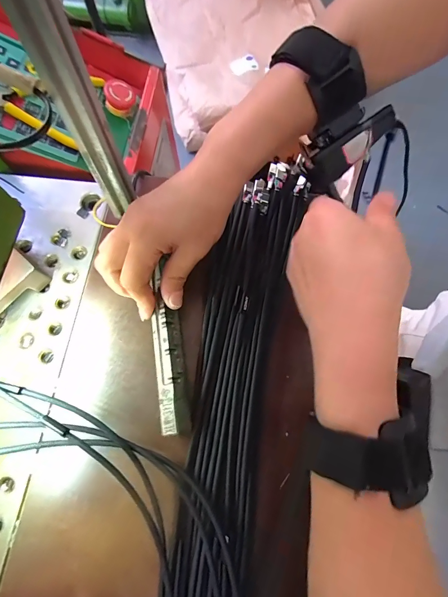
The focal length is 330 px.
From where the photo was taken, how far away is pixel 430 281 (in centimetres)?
52.5

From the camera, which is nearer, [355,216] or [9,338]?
[355,216]

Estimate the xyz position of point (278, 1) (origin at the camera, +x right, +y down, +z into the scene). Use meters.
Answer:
(0.227, -1.228, 1.349)

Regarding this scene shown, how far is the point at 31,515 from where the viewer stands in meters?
0.23

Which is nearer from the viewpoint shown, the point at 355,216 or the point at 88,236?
the point at 355,216

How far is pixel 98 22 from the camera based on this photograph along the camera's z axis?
1.34 m

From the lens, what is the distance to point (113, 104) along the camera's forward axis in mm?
416

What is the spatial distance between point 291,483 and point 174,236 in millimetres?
200

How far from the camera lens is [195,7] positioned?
4.608ft

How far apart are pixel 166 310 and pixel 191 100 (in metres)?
1.34

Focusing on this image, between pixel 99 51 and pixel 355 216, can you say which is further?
pixel 99 51

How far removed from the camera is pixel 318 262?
0.586 feet

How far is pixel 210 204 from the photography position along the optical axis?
232mm

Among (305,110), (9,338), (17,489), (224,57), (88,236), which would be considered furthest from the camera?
(224,57)

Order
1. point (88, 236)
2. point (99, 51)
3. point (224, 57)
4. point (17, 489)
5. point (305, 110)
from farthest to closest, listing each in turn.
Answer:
point (224, 57)
point (99, 51)
point (88, 236)
point (17, 489)
point (305, 110)

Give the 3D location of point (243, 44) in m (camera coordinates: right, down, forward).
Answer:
(0.084, -1.107, 1.420)

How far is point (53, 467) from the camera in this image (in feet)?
0.80

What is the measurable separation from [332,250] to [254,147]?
0.333ft

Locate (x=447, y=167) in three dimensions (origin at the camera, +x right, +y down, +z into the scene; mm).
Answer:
(281, -165, 410)

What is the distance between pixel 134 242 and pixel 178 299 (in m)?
0.06

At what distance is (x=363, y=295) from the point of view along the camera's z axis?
159mm

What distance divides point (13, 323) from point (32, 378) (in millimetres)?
54

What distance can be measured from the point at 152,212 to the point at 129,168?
187mm
